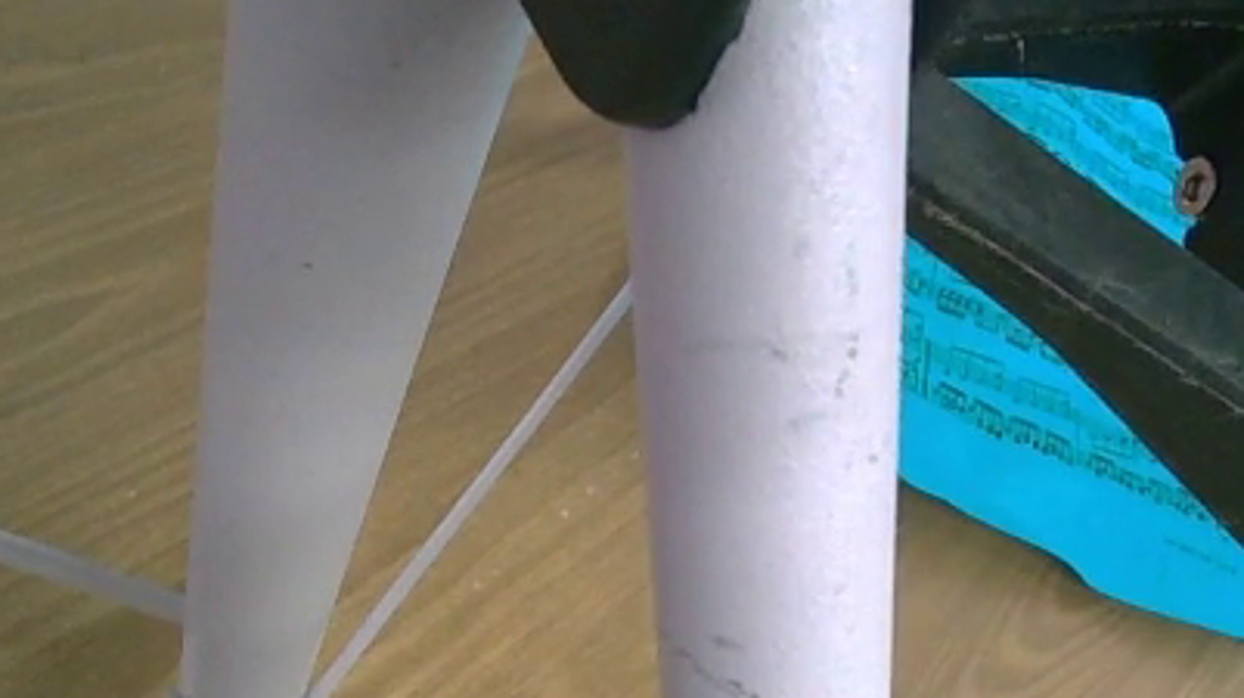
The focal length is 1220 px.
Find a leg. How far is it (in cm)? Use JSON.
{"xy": [767, 200], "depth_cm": 5.3}
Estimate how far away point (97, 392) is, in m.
0.259
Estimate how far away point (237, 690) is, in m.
0.185
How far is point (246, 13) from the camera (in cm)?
8.2
